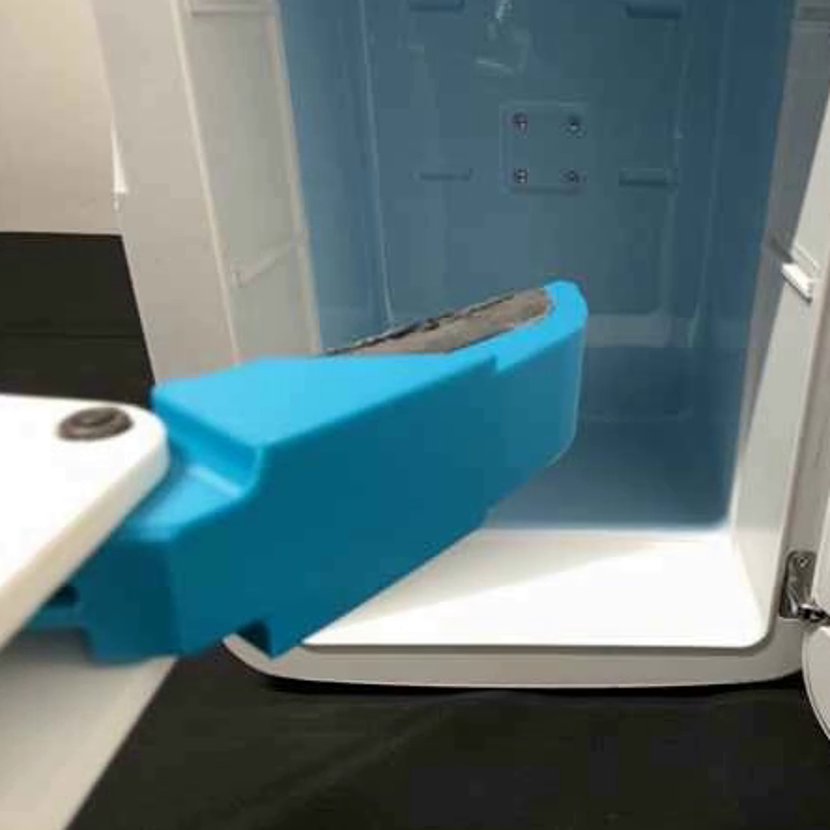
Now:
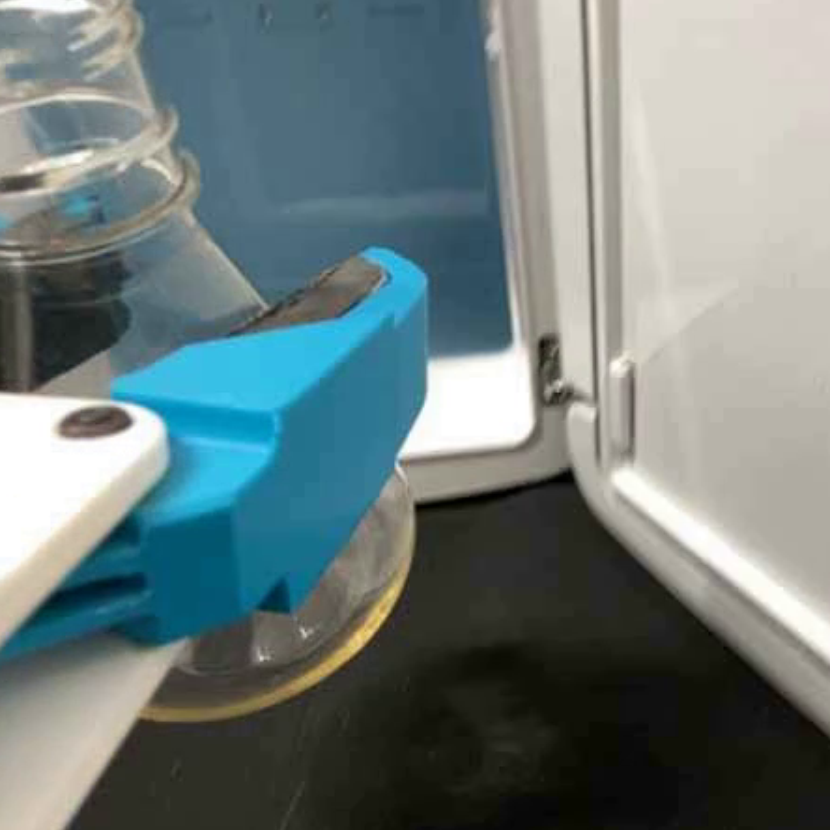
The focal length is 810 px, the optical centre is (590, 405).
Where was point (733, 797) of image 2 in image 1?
out of view
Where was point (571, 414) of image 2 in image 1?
[818, 634]
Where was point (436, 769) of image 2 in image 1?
out of view
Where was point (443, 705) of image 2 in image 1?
out of view
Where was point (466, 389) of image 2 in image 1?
[677, 566]
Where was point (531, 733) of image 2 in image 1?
out of view
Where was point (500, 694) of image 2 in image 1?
out of view
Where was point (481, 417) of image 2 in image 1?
[698, 604]
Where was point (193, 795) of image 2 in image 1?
out of view
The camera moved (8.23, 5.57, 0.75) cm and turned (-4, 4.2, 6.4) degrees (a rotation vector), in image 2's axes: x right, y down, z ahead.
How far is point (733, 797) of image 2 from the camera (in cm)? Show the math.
Same point in image 1: out of view, so can't triangulate
Depth by eye ~ 24.2 cm
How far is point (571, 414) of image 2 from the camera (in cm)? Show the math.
Same point in image 1: (818, 634)
Lens distortion: small
With the camera's turn undone = (818, 634) rotated by (4, -4.2, -6.4) degrees = (772, 548)
Shift in x = 772 - 571 = 201 px
Pixels from centre = 772 - 590 = 182 px
Depth = (focal length * move right - pixels from centre * move ahead) / shift = (810 * 8.23 - 182 * 0.75) / 201 = (6666.3 - 136.5) / 201 = 6529.8 / 201 = 32.5 cm
